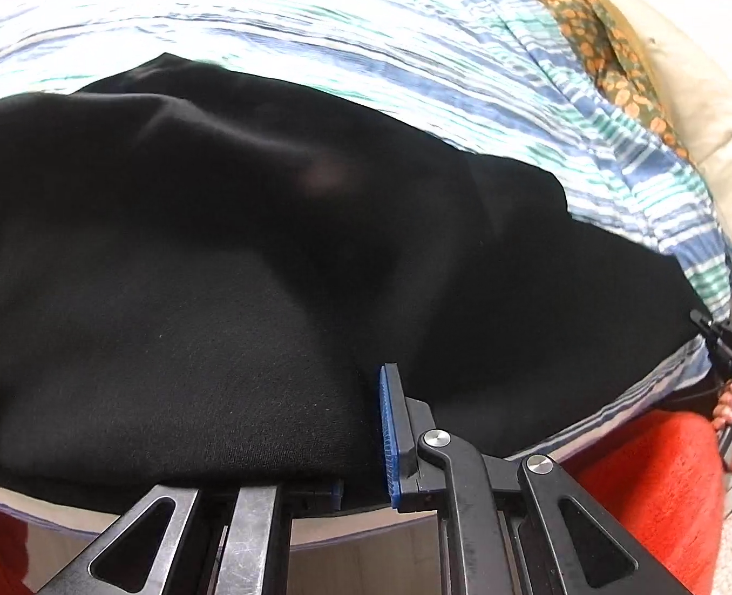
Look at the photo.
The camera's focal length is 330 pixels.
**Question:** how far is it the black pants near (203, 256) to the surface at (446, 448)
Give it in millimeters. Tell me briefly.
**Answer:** Looks like 123 mm.

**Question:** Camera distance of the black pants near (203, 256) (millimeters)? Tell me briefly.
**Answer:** 134 mm.

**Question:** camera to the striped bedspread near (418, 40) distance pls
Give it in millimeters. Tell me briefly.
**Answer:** Roughly 412 mm from the viewpoint.

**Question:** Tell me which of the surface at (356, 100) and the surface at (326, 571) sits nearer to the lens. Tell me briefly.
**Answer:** Pretty sure it's the surface at (356, 100).

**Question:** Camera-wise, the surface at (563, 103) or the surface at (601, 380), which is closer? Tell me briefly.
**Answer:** The surface at (601, 380) is closest.

